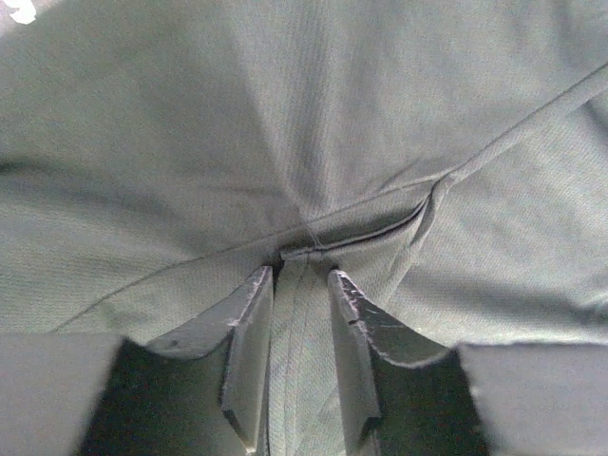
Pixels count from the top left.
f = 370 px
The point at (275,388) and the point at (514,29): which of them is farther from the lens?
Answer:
point at (275,388)
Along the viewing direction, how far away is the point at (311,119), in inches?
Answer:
5
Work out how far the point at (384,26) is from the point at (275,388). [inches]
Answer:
6
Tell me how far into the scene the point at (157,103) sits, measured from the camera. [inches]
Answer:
5
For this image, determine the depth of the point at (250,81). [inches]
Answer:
5
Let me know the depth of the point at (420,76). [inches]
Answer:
5
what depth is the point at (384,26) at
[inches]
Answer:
5
